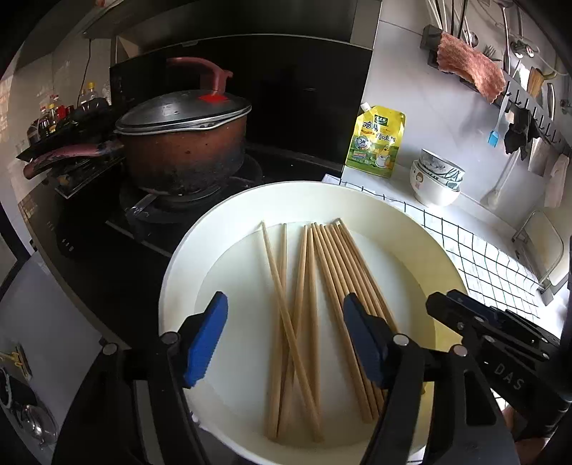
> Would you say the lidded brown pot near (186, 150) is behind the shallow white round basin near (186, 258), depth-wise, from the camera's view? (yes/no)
yes
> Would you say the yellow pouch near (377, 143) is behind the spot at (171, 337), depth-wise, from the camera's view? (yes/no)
yes
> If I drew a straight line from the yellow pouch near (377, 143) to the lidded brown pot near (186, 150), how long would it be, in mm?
roughly 437 mm
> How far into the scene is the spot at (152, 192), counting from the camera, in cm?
roughly 23.8 cm
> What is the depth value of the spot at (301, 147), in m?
roughly 0.477 m
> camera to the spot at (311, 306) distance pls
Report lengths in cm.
roughly 20.1 cm
